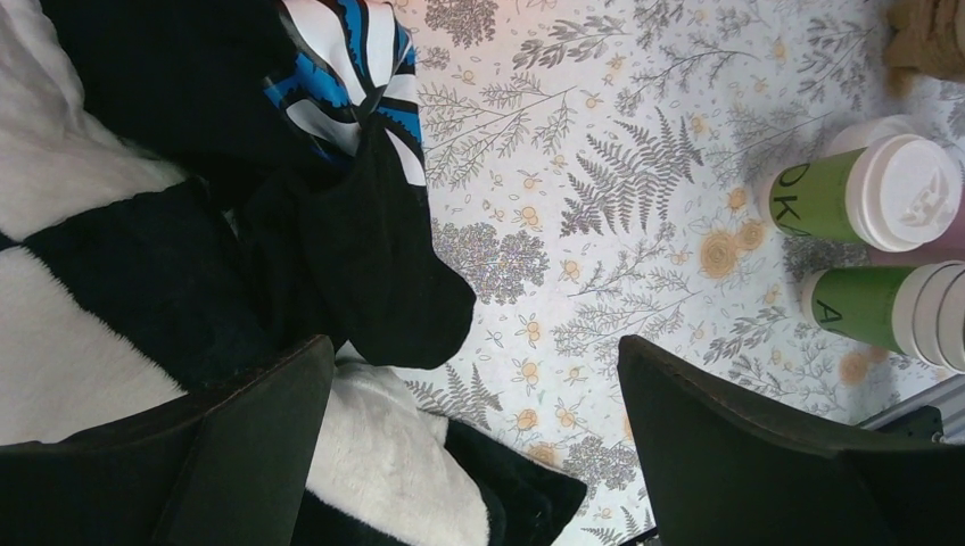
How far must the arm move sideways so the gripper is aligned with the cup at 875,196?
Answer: Right by 290 mm.
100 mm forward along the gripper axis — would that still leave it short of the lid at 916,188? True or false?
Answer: True.
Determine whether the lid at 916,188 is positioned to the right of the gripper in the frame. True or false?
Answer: True.
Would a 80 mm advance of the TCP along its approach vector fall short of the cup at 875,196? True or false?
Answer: True.
